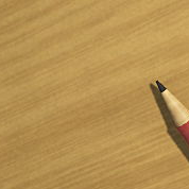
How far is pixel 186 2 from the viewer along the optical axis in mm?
205

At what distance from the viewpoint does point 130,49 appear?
0.710 ft

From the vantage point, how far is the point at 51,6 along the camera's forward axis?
22.1cm

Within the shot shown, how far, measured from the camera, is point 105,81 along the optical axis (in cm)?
22.3

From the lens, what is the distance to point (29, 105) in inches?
9.27

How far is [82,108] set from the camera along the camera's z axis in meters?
0.23

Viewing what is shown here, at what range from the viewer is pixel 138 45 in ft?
0.71

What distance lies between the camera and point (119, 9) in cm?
21.3
